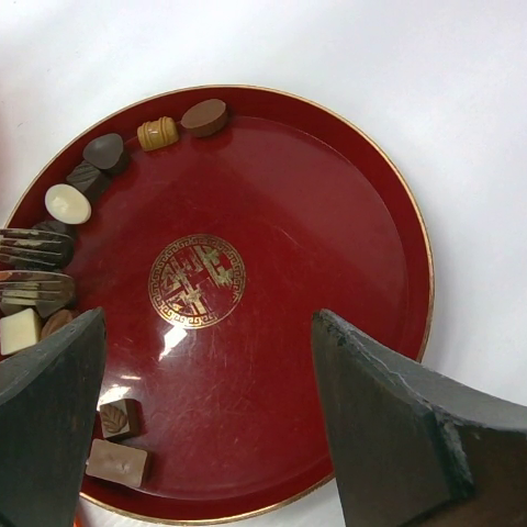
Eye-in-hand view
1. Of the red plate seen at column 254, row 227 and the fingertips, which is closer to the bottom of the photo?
the fingertips
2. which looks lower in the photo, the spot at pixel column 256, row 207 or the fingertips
the fingertips
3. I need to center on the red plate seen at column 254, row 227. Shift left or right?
right
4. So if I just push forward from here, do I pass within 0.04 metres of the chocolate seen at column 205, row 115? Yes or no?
no
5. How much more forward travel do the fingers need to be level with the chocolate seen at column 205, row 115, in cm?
23.7
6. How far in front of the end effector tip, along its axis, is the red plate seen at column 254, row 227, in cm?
15.2
